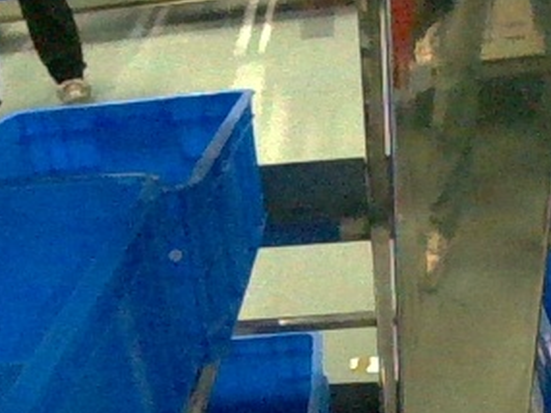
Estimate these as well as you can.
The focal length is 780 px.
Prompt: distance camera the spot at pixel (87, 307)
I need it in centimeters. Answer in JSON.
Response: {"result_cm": 40.6}

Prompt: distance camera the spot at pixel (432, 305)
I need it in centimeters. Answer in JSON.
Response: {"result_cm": 19.0}

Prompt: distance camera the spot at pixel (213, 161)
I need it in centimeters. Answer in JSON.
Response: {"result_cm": 69.8}

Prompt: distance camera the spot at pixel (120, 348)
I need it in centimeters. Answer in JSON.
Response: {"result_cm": 44.9}

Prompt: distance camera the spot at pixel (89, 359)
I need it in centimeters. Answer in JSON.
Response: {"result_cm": 39.9}

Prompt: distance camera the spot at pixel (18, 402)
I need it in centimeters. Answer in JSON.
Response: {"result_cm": 33.1}

